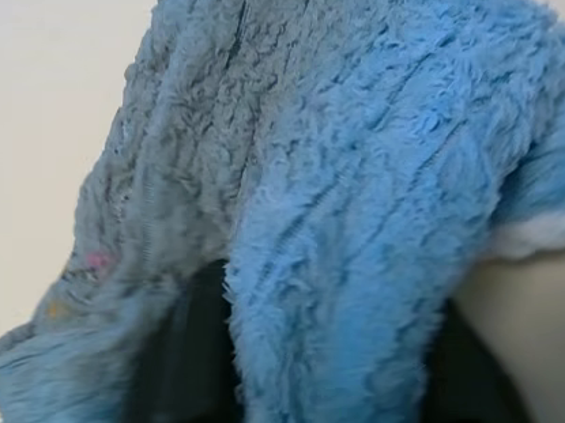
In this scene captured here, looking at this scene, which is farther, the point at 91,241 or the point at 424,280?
the point at 91,241

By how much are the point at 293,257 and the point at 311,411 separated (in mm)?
24

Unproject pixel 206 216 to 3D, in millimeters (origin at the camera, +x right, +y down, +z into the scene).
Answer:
(-16, 1, 111)

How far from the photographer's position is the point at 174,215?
11.0cm

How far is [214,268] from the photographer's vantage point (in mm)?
104

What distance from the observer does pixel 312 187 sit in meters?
0.087

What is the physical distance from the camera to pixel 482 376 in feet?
0.264

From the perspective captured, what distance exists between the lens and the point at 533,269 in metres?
0.115

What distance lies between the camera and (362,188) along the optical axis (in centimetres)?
8.5

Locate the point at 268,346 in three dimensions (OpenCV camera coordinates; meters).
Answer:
(-0.002, 0.021, 0.082)

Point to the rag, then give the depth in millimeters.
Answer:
(384, 123), 88 millimeters

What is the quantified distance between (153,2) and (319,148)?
8.7 cm

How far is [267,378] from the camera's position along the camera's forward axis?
0.264 ft

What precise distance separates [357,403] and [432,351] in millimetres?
15

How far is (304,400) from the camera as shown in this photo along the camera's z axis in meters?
0.080

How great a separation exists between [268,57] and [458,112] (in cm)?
4.1
